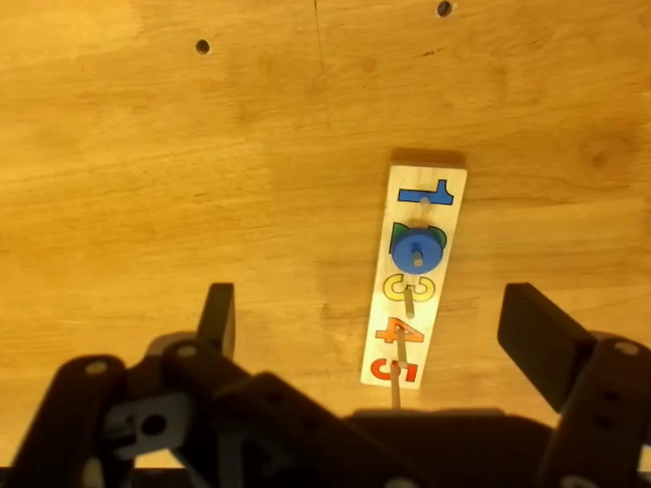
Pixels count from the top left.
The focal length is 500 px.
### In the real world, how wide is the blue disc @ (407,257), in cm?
3.6 cm

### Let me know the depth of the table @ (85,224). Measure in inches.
17.1 in

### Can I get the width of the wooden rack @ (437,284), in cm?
5.5 cm

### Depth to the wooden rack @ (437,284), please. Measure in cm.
40.5 cm

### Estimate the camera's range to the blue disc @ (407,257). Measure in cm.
38.6 cm

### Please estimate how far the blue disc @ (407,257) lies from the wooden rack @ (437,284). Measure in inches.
1.6 in

